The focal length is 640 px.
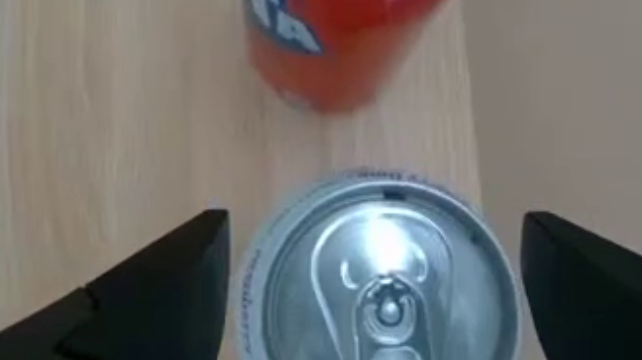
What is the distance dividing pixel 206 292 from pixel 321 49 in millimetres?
99

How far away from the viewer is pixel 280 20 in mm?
166

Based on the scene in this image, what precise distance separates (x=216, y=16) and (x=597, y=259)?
0.191m

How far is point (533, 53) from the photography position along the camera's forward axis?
0.308 meters

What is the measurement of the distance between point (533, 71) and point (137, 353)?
0.910 feet

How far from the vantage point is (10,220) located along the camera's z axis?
0.224 metres

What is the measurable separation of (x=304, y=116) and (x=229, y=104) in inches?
1.12

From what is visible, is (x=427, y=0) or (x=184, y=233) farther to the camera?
(x=427, y=0)

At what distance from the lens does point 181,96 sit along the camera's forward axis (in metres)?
0.235

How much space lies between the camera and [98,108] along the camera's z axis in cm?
23.1

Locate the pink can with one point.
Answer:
(374,319)

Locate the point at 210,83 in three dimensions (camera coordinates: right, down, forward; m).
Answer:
(-0.042, -0.037, 0.238)

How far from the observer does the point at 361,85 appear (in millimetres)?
211

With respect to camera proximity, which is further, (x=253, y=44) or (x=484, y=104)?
(x=484, y=104)

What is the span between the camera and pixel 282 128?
0.784 feet

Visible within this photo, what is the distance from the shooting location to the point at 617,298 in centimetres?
7.8

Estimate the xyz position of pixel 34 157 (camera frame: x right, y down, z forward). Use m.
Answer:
(-0.103, -0.008, 0.227)

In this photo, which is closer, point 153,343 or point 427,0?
point 153,343
